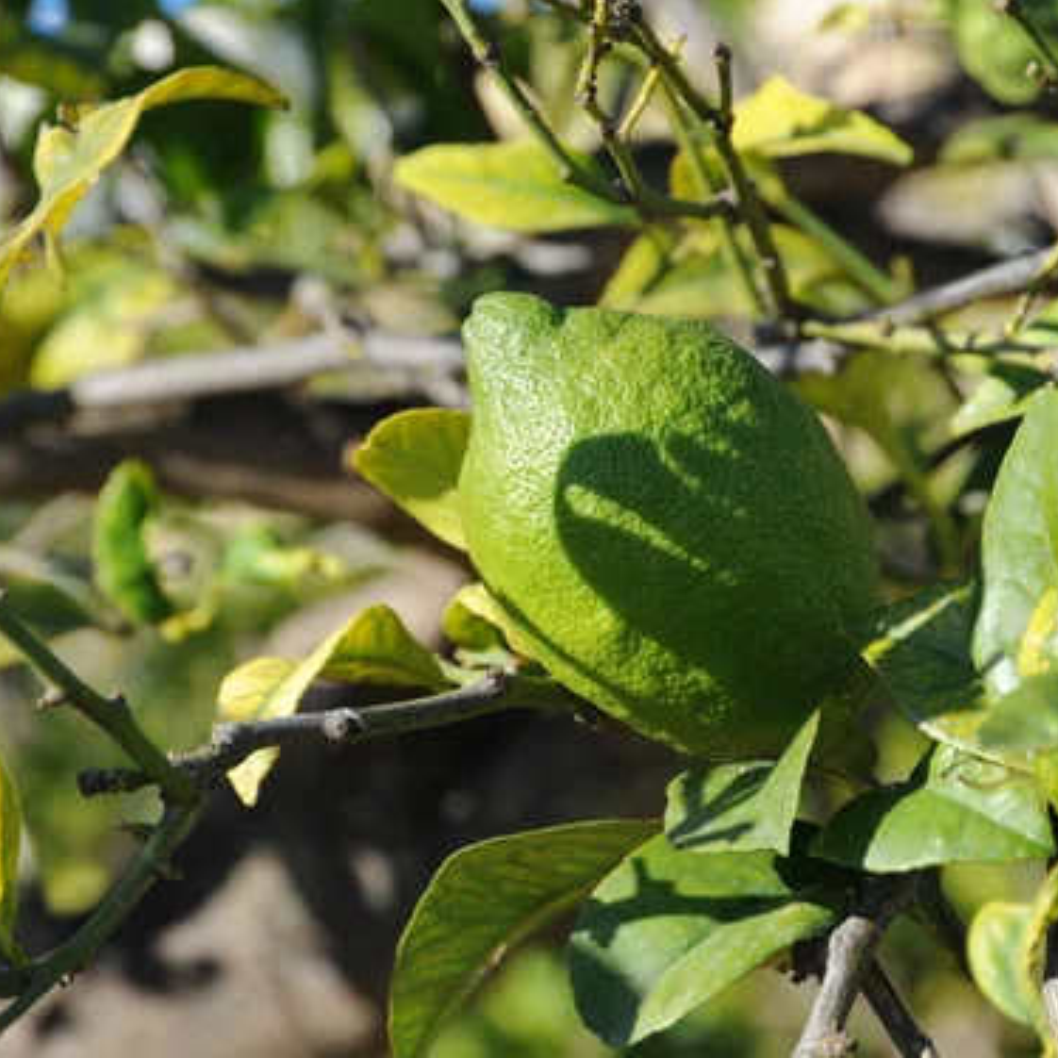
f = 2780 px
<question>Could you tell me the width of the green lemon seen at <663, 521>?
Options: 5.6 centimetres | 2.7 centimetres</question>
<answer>5.6 centimetres</answer>
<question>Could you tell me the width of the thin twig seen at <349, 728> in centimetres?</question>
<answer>0.4 centimetres</answer>
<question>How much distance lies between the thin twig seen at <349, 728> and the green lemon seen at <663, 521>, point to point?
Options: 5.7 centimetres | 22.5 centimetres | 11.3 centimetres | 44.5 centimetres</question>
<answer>5.7 centimetres</answer>
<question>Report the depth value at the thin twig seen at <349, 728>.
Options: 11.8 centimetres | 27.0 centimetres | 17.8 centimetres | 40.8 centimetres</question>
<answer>40.8 centimetres</answer>
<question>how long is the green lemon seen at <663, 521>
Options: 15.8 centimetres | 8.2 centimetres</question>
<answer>8.2 centimetres</answer>
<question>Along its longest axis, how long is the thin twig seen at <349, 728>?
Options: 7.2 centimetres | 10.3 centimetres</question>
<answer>7.2 centimetres</answer>
